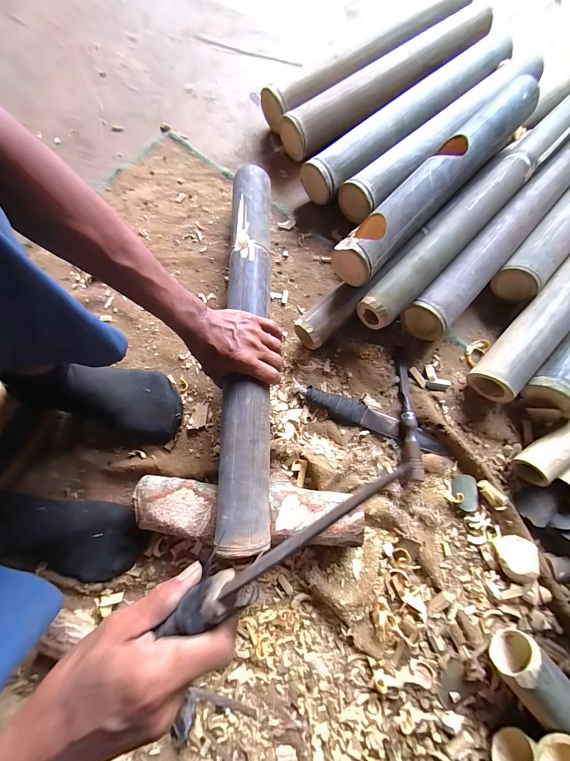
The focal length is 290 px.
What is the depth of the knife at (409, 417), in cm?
48.5
